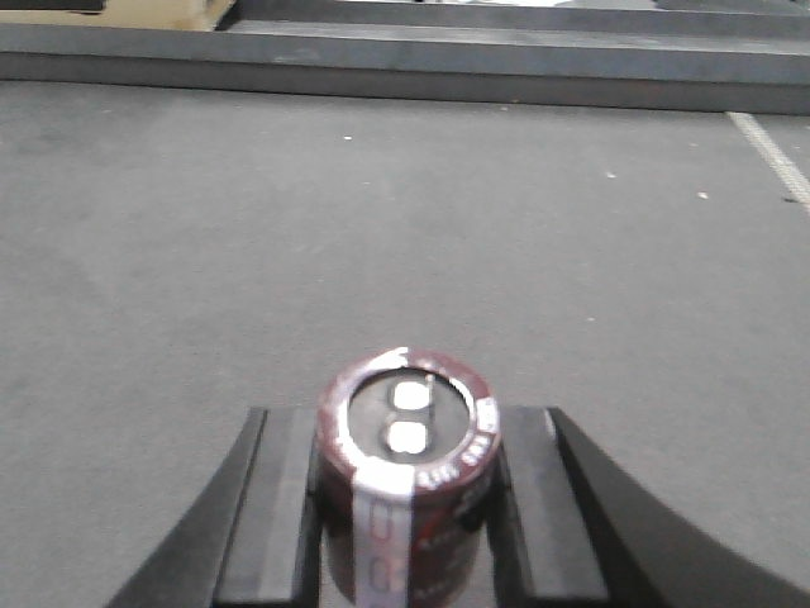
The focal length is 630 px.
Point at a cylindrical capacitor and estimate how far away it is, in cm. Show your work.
Location: (409, 430)
Edges: (320, 477), (491, 477)
Apparent span = 491 - 320 = 171 px
Actual span ≈ 2.6 cm
Depth = focal length · actual span / apparent span = 630 · 2.6 / 171 = 9.6 cm
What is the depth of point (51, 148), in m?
0.71
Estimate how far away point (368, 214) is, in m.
0.62
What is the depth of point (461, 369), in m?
0.11
